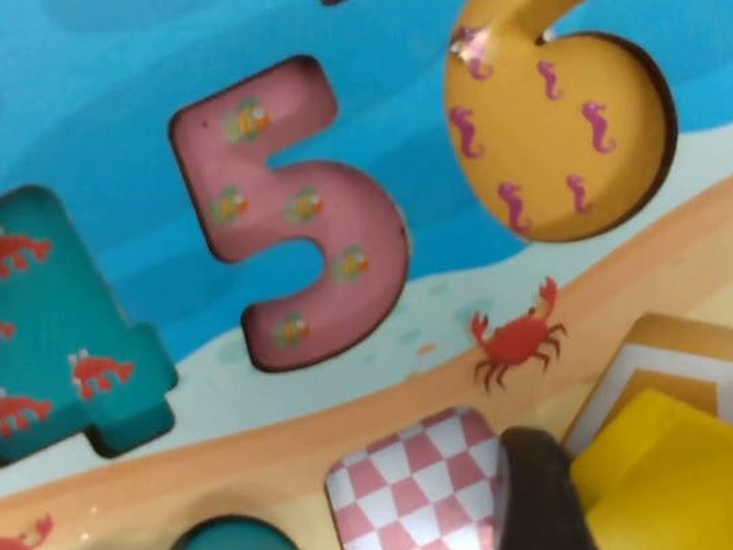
- camera depth of the surface at (404, 413) (inches): 4
- distance from camera to the surface at (326, 445) (inches): 4
- the surface at (589, 30) distance to camera (inches): 4
- lens-to-surface at (391, 515) distance (inches): 5
- the surface at (55, 448) depth estimate (inches): 4
